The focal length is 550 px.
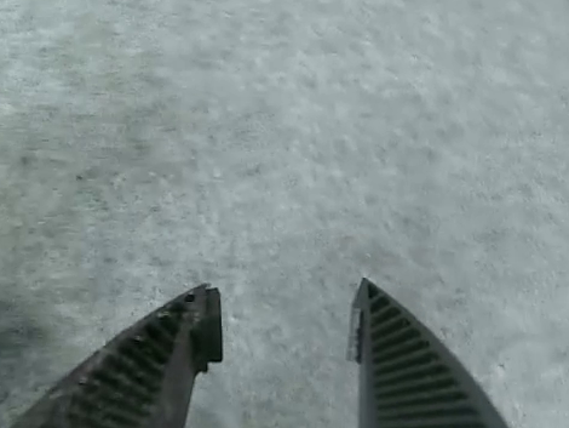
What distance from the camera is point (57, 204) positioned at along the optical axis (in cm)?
27.6

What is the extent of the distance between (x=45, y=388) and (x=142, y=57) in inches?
7.34

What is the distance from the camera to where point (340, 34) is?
1.173 feet

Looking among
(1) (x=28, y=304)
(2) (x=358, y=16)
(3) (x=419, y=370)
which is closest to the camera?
(3) (x=419, y=370)

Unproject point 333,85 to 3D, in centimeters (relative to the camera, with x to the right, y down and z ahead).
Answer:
(3.0, -8.0, 34.4)

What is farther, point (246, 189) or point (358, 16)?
point (358, 16)

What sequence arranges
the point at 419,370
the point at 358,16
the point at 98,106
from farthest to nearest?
the point at 358,16, the point at 98,106, the point at 419,370

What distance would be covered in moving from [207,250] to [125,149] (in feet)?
0.235

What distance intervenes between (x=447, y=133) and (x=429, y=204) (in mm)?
52

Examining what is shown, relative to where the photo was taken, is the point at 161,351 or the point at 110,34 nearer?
the point at 161,351

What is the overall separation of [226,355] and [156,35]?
0.190 metres

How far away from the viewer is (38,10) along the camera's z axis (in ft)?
1.019

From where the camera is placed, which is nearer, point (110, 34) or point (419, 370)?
point (419, 370)

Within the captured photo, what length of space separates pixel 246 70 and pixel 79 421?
273 millimetres

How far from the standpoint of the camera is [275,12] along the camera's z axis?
35.1 centimetres

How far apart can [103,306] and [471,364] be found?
0.637ft

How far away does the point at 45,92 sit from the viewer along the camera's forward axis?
0.295 meters

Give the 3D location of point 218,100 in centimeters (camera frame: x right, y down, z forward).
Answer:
(-3.9, -6.7, 32.0)

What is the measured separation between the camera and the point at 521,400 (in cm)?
30.2

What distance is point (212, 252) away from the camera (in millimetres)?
288

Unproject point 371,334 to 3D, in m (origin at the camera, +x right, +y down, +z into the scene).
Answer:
(0.018, 0.025, 0.118)

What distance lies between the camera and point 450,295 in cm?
31.3

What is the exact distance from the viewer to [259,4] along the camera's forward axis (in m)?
0.350
